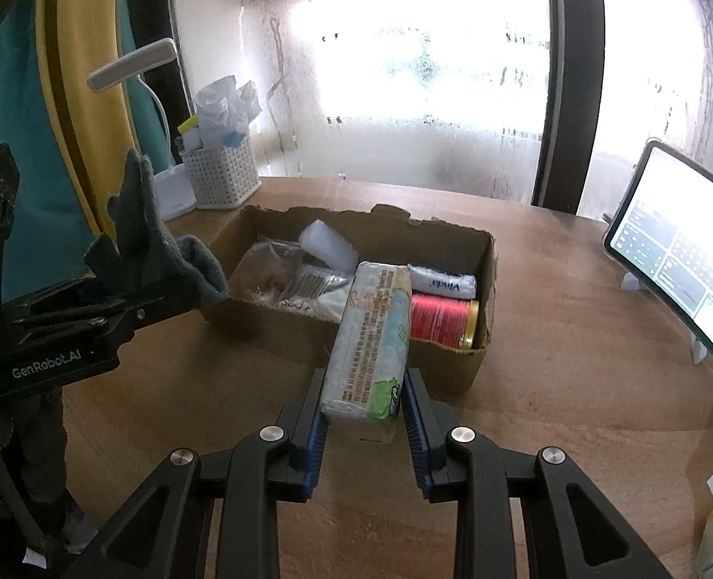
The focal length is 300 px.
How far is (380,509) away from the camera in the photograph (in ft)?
0.512

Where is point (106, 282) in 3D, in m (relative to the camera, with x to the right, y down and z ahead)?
(-0.156, -0.005, 0.143)

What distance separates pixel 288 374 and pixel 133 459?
0.553 ft

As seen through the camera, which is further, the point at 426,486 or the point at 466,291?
the point at 466,291

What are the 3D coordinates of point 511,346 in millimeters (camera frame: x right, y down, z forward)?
(132, 48, 234)

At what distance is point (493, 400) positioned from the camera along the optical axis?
0.659ft

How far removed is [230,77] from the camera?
0.362 meters

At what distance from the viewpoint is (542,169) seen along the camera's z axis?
0.401 metres

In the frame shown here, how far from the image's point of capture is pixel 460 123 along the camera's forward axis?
0.416 meters

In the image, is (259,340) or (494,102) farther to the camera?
(494,102)

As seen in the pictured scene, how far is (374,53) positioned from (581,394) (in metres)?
0.518

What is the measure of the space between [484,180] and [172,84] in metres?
0.697

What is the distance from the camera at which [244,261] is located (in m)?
0.275

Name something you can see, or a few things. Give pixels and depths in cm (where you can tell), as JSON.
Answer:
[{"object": "clear bag", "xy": [276, 280]}, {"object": "lit tablet", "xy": [692, 265]}, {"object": "box", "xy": [449, 364], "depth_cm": 17.6}, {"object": "white block", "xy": [328, 245], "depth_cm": 27.1}, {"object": "red can", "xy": [440, 319], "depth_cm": 19.1}, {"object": "small Vinda tissue pack", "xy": [442, 280], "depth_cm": 21.0}]

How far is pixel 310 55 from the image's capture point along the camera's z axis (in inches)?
15.82

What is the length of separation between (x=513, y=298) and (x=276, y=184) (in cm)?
43.0

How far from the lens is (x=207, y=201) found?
45.9 cm

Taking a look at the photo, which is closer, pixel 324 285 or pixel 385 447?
pixel 385 447
